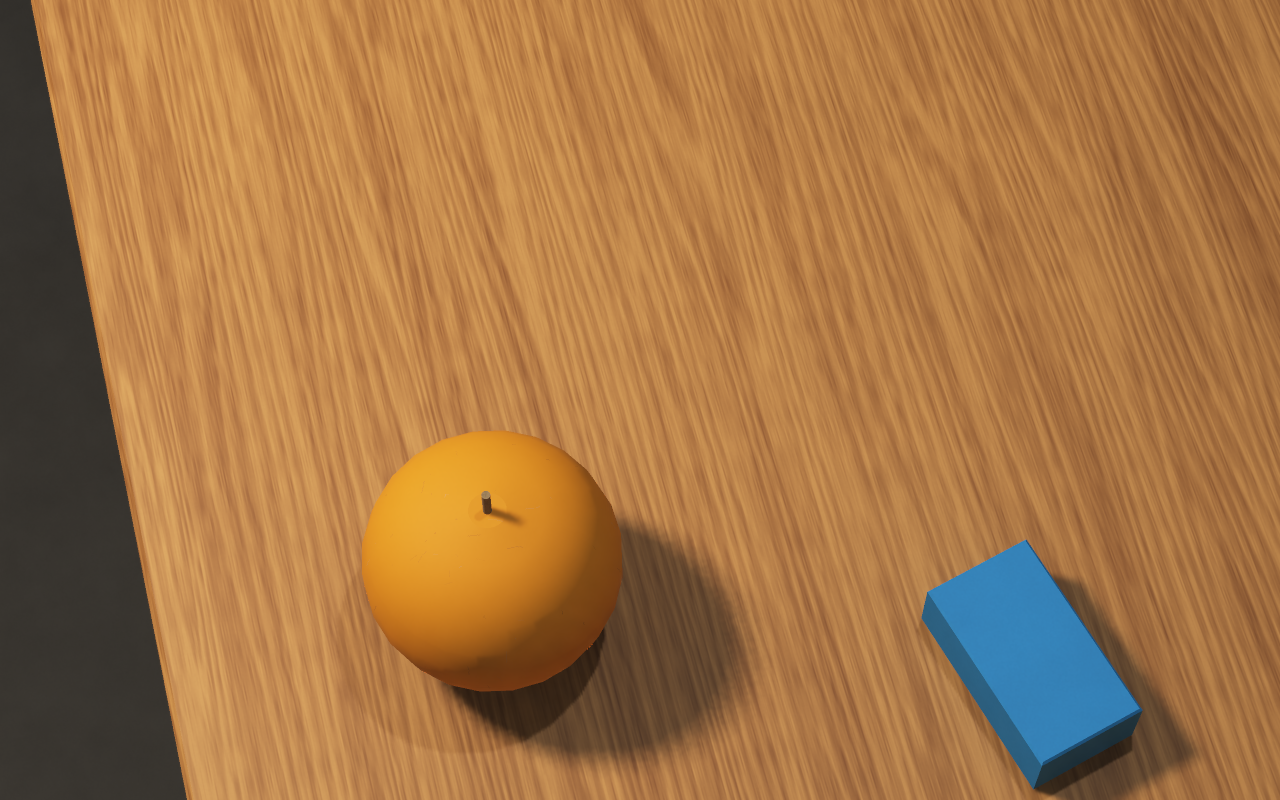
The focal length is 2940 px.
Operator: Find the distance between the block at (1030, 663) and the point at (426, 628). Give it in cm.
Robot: 17.5 cm
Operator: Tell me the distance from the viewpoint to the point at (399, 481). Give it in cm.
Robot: 83.2 cm
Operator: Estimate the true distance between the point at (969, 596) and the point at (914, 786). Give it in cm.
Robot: 5.7 cm
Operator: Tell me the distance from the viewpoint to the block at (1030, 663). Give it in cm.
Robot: 84.5 cm
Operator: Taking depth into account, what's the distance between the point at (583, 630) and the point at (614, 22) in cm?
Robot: 23.8 cm
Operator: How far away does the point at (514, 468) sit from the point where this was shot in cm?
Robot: 82.2 cm
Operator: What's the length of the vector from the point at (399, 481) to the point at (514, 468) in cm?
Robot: 3.4 cm
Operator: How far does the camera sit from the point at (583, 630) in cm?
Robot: 82.7 cm
